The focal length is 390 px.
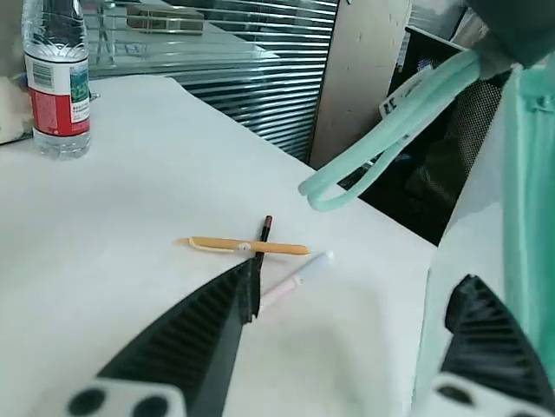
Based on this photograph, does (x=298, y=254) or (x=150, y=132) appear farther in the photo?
(x=150, y=132)

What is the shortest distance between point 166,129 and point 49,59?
0.687ft

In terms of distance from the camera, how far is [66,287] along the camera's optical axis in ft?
1.124

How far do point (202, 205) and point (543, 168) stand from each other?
15.36 inches

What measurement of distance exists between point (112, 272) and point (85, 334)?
6.9 cm

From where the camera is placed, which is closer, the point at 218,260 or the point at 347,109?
the point at 218,260

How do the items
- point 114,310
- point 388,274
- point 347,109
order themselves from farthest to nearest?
1. point 347,109
2. point 388,274
3. point 114,310

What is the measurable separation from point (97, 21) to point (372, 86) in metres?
0.892

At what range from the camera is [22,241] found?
370mm

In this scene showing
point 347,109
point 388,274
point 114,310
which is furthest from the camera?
point 347,109

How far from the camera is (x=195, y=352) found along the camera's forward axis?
0.298ft

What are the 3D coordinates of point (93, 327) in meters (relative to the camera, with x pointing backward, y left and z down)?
(-0.319, 0.157, 0.096)

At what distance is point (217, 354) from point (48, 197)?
41.4 centimetres

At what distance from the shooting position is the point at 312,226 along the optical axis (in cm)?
49.9

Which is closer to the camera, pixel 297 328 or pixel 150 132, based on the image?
pixel 297 328

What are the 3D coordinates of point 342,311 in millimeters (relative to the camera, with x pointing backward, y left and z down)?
(-395, -57, 103)

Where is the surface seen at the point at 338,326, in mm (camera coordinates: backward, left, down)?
(-379, -51, 113)

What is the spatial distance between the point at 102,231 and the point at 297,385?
24.8cm

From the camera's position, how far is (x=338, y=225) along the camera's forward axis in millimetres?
513

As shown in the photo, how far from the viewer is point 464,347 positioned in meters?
0.088

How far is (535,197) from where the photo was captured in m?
0.144

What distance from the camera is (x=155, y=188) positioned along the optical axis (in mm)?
485

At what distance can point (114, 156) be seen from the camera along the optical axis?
0.520 metres
